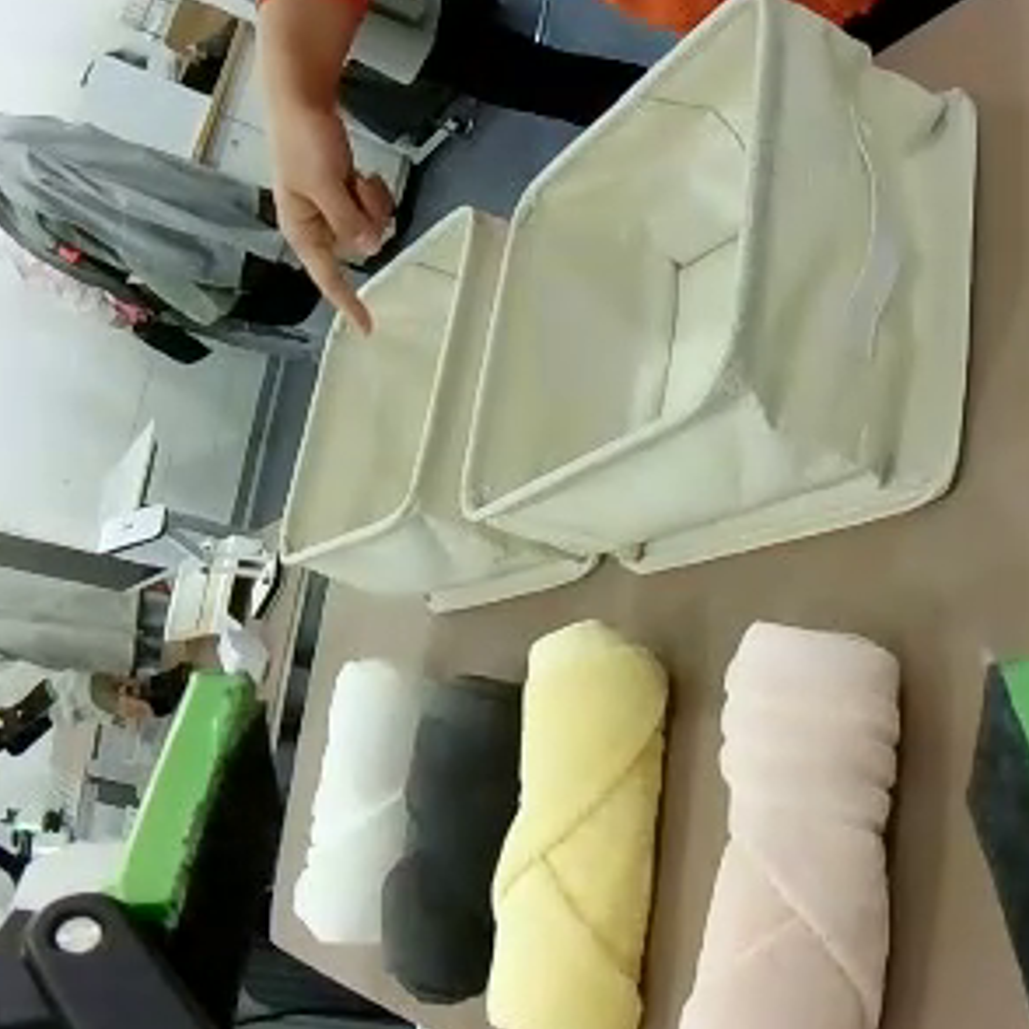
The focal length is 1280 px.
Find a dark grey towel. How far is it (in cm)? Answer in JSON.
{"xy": [463, 775], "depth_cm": 74.3}
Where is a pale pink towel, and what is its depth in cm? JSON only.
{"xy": [782, 1006], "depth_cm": 44.9}
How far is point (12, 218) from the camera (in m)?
2.62
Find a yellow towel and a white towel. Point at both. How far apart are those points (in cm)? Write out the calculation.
Yellow towel: pixel (572, 883), depth ~ 60.8 cm
White towel: pixel (372, 705), depth ~ 90.0 cm
Difference in the image plane ~ 16.5 cm
Depth difference = 90.0 - 60.8 = 29.2 cm
Straight-line distance = sqrt(difference in the image plane**2 + depth difference**2) = sqrt(16.5**2 + 29.2**2) = 33.5 cm
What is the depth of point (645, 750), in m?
0.64
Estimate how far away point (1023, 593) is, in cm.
49.2
